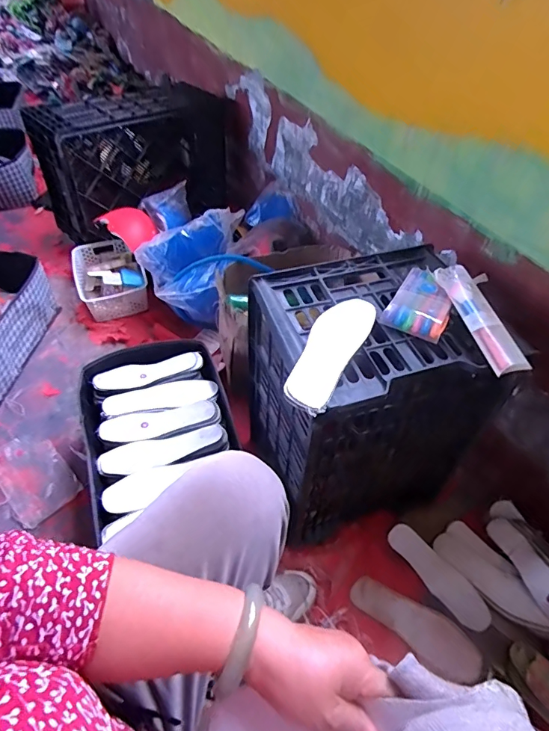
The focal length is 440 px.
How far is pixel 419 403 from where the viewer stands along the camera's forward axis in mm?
626

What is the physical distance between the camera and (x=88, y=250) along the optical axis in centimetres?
141.4

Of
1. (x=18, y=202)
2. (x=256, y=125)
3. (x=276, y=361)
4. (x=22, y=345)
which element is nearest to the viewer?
(x=276, y=361)

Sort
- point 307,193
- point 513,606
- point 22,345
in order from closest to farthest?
point 513,606, point 22,345, point 307,193

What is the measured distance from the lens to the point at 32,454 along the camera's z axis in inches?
39.36

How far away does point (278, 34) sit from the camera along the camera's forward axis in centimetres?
111.0

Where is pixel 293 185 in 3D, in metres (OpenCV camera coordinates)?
(0.059, -0.554, 1.342)

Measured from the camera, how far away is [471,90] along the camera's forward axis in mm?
1255

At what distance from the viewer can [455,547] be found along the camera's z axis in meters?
0.868

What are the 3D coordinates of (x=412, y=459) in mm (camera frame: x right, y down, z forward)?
(238, 162, 752)

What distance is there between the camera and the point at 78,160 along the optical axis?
51.31 inches

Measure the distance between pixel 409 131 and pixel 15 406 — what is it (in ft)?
3.593

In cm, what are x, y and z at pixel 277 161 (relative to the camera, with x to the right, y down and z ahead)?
(1.1, -64.7, 137.8)

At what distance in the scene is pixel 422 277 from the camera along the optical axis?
2.270 ft

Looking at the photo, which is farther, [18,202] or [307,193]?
[18,202]

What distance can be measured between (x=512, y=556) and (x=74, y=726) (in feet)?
2.730

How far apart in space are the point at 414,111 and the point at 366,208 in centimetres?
52.9

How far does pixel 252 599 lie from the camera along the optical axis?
1.075ft

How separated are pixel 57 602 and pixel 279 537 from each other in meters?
0.234

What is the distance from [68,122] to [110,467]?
3.353ft

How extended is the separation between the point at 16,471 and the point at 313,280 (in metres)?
0.792

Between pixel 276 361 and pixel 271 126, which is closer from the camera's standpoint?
pixel 276 361

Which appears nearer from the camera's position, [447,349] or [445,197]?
[447,349]
